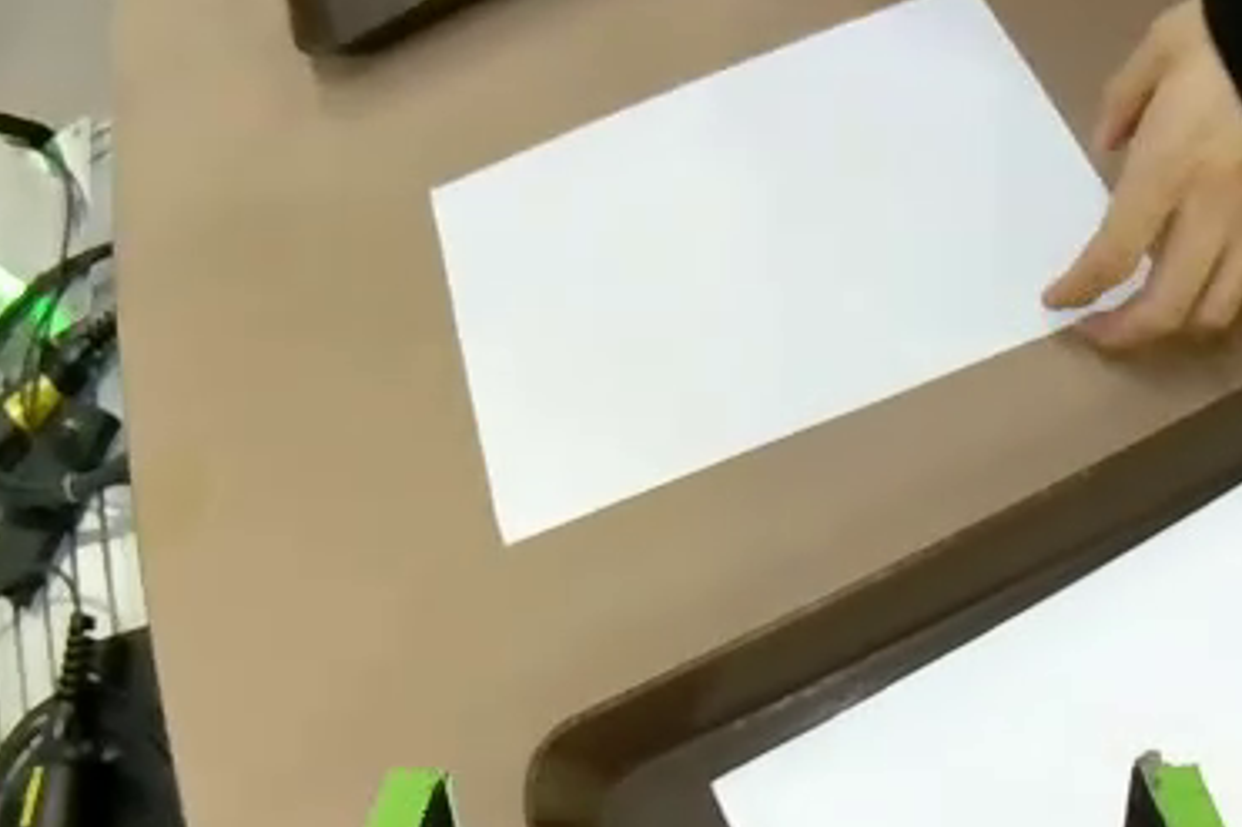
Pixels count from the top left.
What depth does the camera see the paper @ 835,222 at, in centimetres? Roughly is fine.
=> about 53 centimetres
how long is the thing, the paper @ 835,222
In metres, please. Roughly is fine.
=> about 0.29 metres
